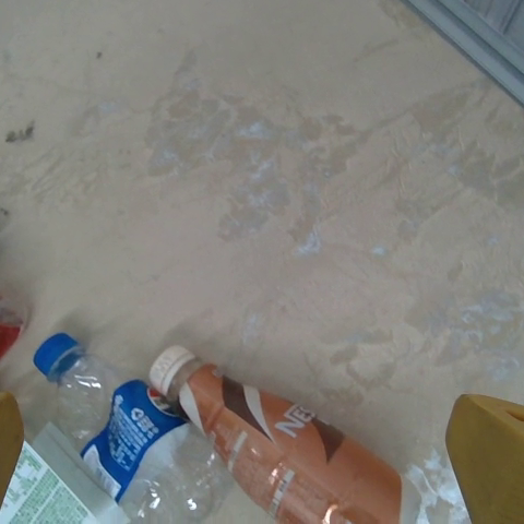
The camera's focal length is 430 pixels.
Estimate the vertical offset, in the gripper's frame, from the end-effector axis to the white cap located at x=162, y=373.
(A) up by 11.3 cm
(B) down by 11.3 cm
B

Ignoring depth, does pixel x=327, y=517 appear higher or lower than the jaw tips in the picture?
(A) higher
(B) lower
B

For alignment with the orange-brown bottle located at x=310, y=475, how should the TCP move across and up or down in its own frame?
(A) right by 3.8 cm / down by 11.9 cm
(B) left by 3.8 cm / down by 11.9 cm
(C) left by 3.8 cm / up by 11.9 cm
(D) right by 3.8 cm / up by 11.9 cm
A

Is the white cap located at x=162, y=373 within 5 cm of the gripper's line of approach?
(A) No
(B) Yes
A

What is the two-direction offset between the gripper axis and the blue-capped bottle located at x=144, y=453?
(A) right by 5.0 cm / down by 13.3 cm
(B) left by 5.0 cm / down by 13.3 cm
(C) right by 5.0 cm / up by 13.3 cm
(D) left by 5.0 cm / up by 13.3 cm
B

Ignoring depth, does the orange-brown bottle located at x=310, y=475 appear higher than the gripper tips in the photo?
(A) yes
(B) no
B

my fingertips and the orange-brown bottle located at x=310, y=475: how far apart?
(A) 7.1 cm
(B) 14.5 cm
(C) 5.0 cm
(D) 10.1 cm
B

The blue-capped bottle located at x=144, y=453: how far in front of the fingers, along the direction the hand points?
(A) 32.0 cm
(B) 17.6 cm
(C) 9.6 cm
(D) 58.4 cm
C

